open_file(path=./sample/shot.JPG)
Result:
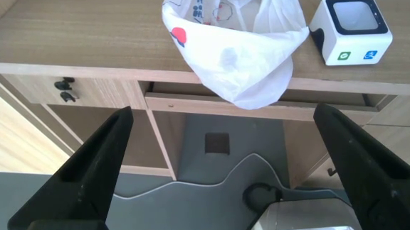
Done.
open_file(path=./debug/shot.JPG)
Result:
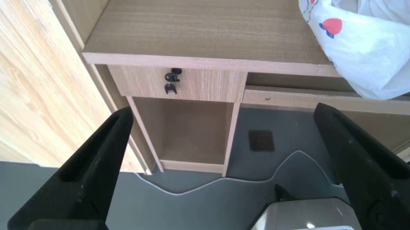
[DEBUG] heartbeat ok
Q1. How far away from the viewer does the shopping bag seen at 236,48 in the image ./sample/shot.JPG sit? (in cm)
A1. 33.1 centimetres

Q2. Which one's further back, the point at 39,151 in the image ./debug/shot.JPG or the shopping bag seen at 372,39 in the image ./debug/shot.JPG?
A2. The point at 39,151 in the image ./debug/shot.JPG

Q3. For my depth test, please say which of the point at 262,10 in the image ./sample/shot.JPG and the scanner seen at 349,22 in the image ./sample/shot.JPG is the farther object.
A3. The point at 262,10 in the image ./sample/shot.JPG

